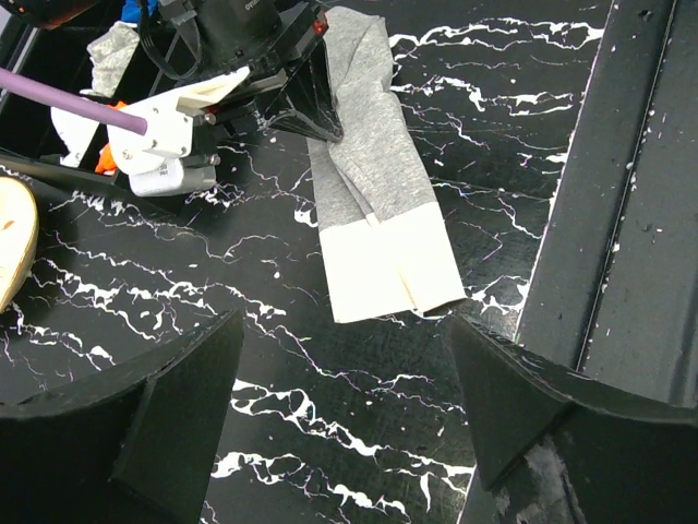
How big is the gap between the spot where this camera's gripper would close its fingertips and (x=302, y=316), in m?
0.203

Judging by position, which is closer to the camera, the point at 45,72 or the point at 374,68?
the point at 374,68

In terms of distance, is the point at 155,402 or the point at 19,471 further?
the point at 155,402

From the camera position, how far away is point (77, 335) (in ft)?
1.440

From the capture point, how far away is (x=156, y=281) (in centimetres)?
41.8

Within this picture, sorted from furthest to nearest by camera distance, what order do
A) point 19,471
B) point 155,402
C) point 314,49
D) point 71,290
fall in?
point 71,290 > point 314,49 > point 155,402 > point 19,471

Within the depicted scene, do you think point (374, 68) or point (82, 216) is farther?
point (82, 216)

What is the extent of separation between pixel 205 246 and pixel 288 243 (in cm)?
9.1

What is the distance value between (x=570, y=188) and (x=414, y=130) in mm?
130

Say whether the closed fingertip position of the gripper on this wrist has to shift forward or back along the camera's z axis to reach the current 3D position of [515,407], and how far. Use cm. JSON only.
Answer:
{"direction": "back", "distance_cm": 6.2}

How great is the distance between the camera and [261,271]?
374 mm

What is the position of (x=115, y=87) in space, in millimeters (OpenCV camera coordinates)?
(-243, -184, 434)

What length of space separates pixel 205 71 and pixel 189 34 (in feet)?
0.066

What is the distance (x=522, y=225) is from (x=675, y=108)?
0.408 ft

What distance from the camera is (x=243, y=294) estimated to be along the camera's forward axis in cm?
37.5

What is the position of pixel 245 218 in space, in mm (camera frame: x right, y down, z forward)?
(-97, -44, 396)

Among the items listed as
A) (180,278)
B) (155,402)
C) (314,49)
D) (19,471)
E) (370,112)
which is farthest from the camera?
(180,278)

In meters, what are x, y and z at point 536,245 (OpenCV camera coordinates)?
(0.129, -0.015, 0.295)

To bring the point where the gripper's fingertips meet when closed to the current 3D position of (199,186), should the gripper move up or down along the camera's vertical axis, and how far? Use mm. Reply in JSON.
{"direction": "up", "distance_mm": 59}

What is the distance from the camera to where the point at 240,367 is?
35.7cm

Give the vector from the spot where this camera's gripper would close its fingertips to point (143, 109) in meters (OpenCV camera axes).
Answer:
(-0.093, -0.091, 0.044)

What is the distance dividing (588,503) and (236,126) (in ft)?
0.792

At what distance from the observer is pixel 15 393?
45.1 centimetres

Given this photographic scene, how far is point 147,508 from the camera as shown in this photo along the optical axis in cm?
8.2

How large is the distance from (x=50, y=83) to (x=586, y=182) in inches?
22.26

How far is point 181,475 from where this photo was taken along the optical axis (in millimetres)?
97

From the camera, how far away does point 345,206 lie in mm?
347
